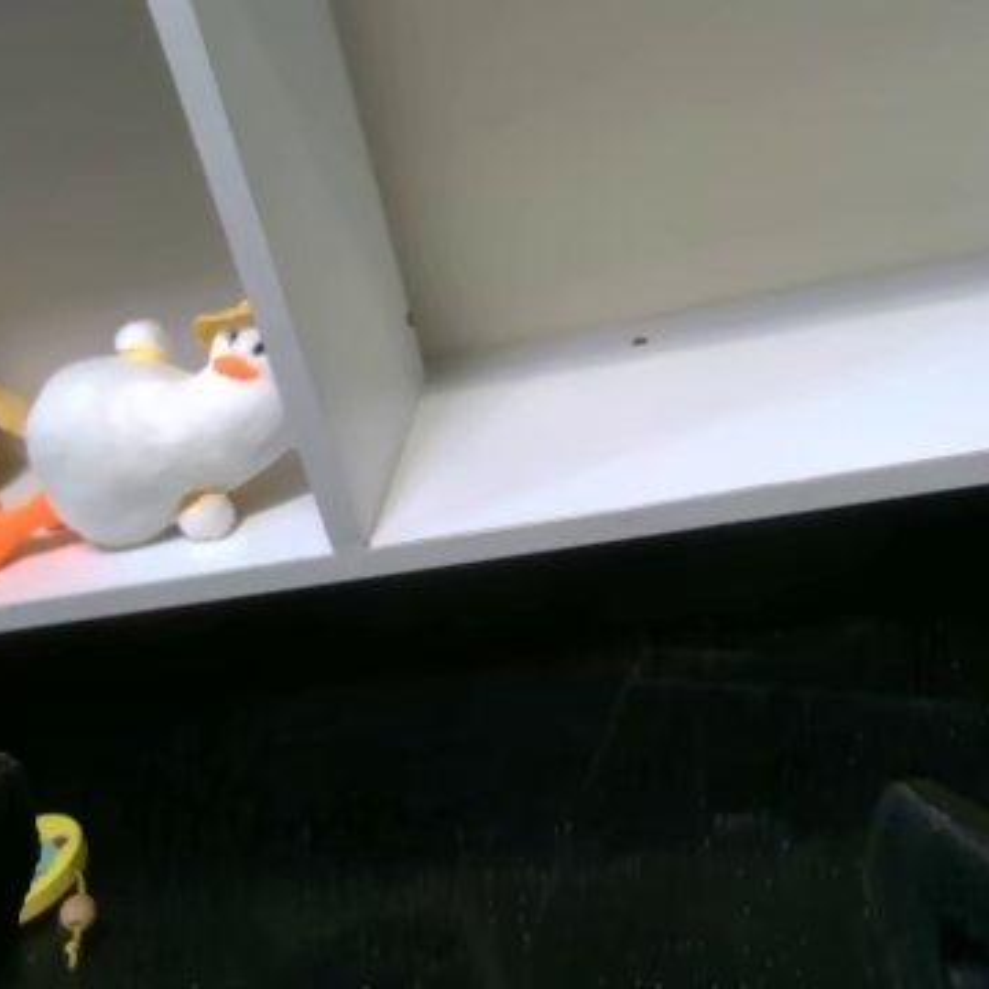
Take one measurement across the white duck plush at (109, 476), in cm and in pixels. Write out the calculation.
Real size ≈ 7.6 cm
Edges: (89, 358), (121, 545)
Apparent size = √((121 − 89)² + (545 − 358)²) = 190 px
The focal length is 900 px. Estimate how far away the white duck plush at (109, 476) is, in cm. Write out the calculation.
Distance = focal length × real size ÷ apparent size = 900 × 7.6 ÷ 190 = 36.0 cm
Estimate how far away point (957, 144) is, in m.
0.441
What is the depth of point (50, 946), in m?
0.309
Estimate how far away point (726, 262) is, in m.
0.470
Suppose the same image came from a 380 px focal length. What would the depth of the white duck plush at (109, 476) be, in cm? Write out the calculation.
Distance = focal length × real size ÷ apparent size = 380 × 7.6 ÷ 190 = 15.2 cm
